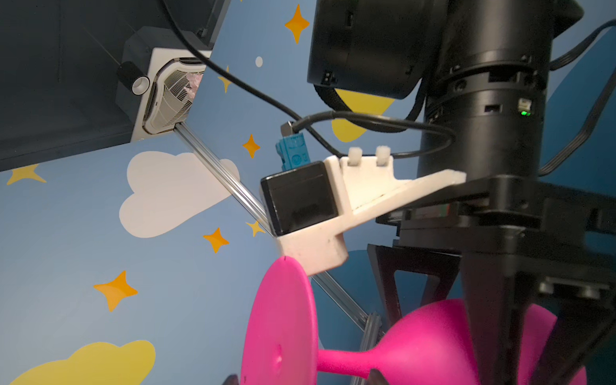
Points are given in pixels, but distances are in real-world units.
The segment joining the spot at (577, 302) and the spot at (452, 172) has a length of 6.1 cm.
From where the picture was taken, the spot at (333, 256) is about 11.0 cm away.
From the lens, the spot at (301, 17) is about 63.8 cm away.
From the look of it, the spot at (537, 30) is 12.8 cm from the camera.
